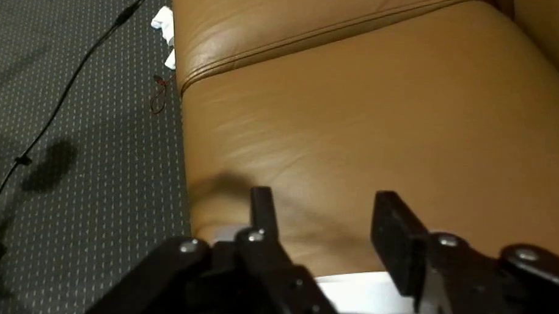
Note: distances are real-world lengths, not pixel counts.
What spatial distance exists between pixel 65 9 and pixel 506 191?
187.0 cm

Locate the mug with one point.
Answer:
[367, 294]

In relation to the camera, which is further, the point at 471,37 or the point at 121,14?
the point at 121,14

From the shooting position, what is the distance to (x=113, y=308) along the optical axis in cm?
9.1

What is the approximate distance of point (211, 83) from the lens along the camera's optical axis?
731mm

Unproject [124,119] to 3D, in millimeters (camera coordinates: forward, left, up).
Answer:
(1419, 502, 121)

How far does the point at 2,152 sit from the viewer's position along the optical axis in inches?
59.08

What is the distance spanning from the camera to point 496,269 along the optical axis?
0.122 meters

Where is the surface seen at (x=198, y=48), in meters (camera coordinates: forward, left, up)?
(0.777, 0.142, 0.190)

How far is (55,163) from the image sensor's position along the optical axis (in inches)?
55.38

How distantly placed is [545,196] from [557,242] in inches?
2.10

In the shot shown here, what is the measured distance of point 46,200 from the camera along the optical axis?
1.335 m

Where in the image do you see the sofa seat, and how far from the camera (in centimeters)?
(394, 114), 60.3 centimeters

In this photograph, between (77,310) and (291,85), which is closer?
(291,85)

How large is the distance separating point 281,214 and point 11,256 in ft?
3.567

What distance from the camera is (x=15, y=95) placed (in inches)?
64.38

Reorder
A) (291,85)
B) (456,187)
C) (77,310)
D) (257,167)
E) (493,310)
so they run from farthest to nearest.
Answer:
(77,310) → (291,85) → (257,167) → (456,187) → (493,310)

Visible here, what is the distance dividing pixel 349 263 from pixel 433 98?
0.837ft

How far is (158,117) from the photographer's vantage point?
1.382 metres
